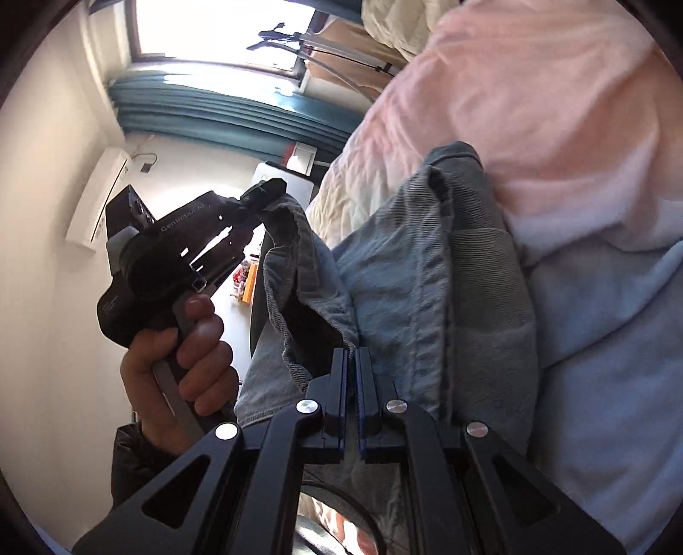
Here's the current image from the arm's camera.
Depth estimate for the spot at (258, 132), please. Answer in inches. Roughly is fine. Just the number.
62

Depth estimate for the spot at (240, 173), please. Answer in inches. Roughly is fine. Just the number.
70

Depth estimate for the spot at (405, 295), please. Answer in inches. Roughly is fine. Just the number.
5

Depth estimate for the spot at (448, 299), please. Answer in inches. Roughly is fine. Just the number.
5

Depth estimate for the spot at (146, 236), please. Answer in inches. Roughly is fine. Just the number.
5

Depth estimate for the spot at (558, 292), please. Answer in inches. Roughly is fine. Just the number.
4

